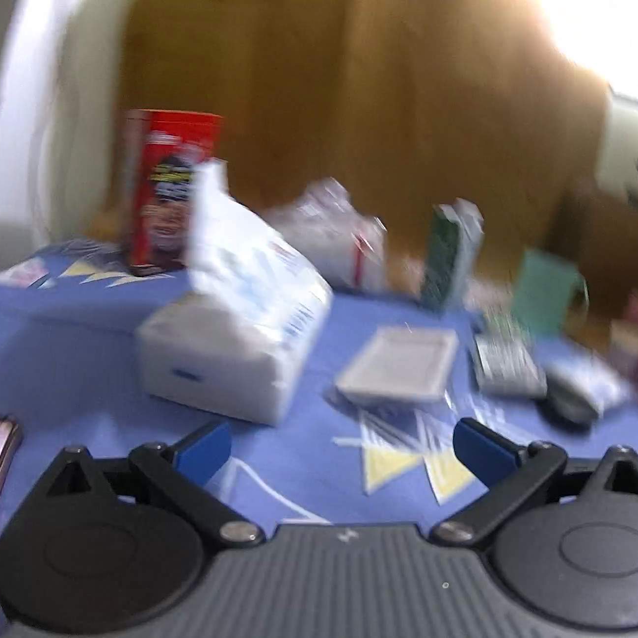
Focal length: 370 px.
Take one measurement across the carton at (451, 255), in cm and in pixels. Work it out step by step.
Physical span ≈ 5.8 cm
Edge pixels: (427, 251), (475, 260)
Apparent span = √((475 − 427)² + (260 − 251)²) = 49 px
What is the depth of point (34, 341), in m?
0.199
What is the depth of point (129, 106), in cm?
39.3
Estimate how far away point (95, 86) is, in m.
0.369
